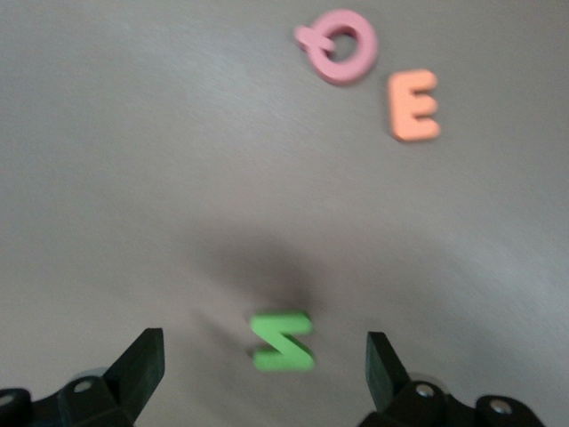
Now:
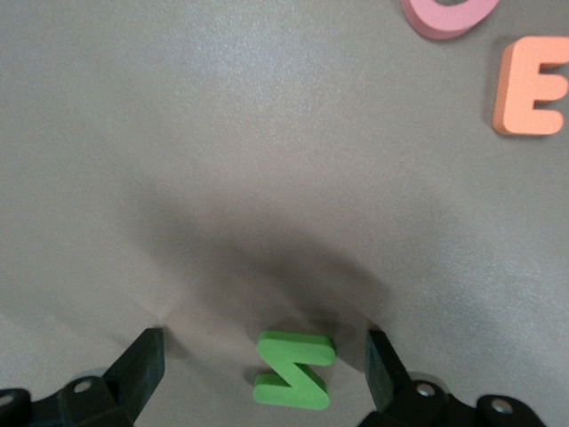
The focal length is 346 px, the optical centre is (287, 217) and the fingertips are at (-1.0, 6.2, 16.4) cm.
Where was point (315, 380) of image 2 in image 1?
[300, 346]
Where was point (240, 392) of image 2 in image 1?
[240, 360]
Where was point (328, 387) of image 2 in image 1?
[311, 351]
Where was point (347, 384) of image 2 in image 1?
[325, 346]
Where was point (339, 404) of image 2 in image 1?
[321, 364]
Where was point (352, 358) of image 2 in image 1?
[326, 326]
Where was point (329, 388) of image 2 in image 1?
[312, 352]
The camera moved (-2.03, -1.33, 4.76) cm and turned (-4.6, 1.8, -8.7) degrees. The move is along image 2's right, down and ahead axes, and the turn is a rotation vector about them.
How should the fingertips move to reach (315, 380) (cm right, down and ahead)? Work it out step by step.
Same point in image 1: (300, 346)
Lens distortion: small
Corrected for the turn = (300, 346) rotated by (4.6, -1.8, 8.7) degrees = (272, 315)
Parallax in y = 315 - 380 = -65 px
Pixels from centre = 315 - 217 = 98 px
Depth = (focal length * move down - pixels from centre * move ahead) / parallax = (346 * (-1.33) - 98 * 4.76) / (-65) = (-460.18 - 466.48) / (-65) = -926.66 / (-65) = 14.3 cm
Right of the camera = (x - centre x) * depth / focal length = (315 - 287) * 14.3 / 346 = 1.2 cm
Down from the camera = (y - centre y) * depth / focal length = (380 - 217) * 14.3 / 346 = 6.7 cm
From the fingertips = (right, down, depth) - fingertips = (1.2, 6.7, 14.3) - (-1.0, 6.2, 16.4) = (2.2, 0.5, -2.1) cm
Between the fingers? maybe
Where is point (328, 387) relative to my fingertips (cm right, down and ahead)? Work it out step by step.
Same point in image 1: (311, 351)
Lens distortion: small
Corrected for the turn = (311, 351) rotated by (4.6, -1.8, 8.7) degrees = (282, 321)
Parallax in y = 321 - 387 = -66 px
Pixels from centre = 321 - 217 = 104 px
Depth = (focal length * move down - pixels from centre * move ahead) / parallax = (346 * (-1.33) - 104 * 4.76) / (-66) = (-460.18 - 495.04) / (-66) = -955.22 / (-66) = 14.5 cm
Right of the camera = (x - centre x) * depth / focal length = (328 - 287) * 14.5 / 346 = 1.7 cm
Down from the camera = (y - centre y) * depth / focal length = (387 - 217) * 14.5 / 346 = 7.1 cm
From the fingertips = (right, down, depth) - fingertips = (1.7, 7.1, 14.5) - (-1.0, 6.2, 16.4) = (2.7, 0.9, -1.9) cm
Between the fingers? maybe
